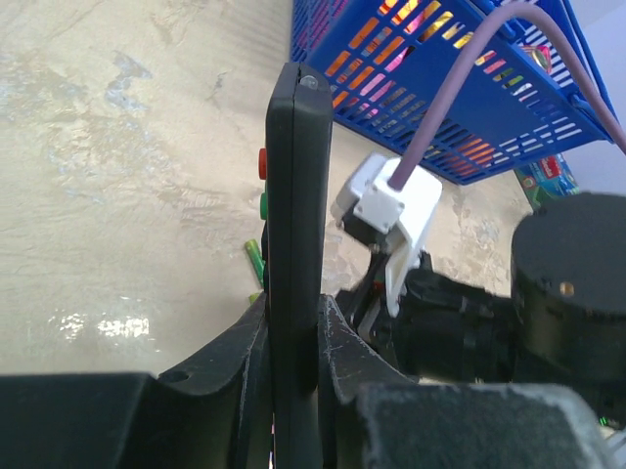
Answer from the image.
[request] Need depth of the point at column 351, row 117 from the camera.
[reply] The camera is 463 millimeters from the point at column 351, row 117.
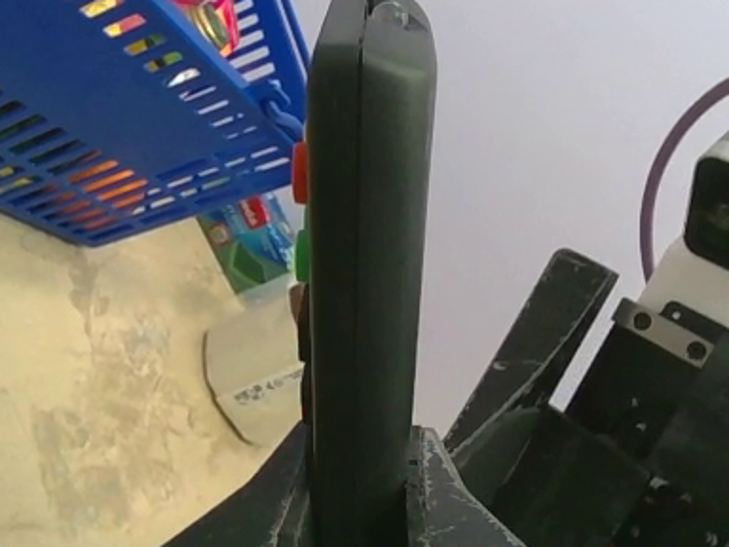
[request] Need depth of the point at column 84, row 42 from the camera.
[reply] The camera is 371 millimeters from the point at column 84, row 42.
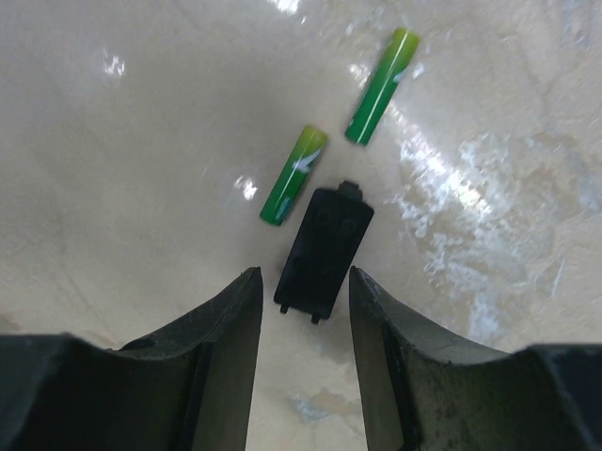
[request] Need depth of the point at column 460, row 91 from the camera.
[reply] The camera is 144 millimeters from the point at column 460, row 91.
